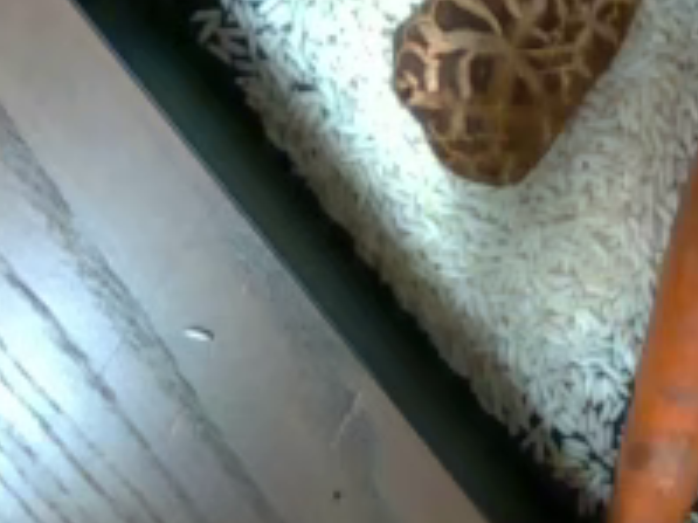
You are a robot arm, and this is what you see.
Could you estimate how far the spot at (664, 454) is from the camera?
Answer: 239mm, roughly.
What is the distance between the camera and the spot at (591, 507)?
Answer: 257mm or so.
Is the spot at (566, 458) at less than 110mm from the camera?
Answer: No.
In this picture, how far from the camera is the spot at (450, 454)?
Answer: 245mm from the camera.
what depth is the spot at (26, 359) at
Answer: The camera is 262mm from the spot at (26, 359).
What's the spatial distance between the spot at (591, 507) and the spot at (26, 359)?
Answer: My estimate is 133mm.
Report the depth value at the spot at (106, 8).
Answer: Estimated at 239mm.
